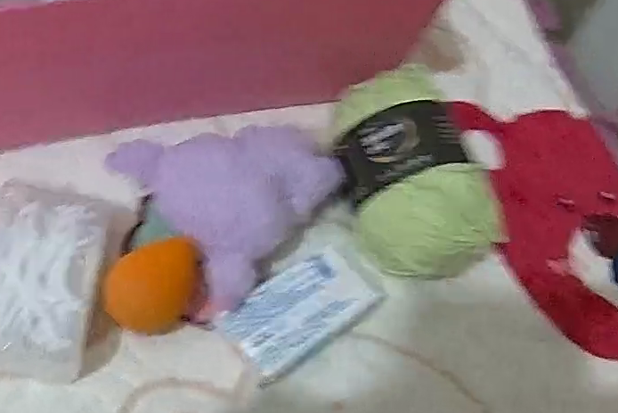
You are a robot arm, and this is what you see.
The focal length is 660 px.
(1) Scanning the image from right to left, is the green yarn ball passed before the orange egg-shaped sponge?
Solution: Yes
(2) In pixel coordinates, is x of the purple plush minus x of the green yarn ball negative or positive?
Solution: Negative
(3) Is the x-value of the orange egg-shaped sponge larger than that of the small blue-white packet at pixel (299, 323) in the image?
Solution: No
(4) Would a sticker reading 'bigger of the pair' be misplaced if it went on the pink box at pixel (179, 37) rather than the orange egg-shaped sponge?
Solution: No
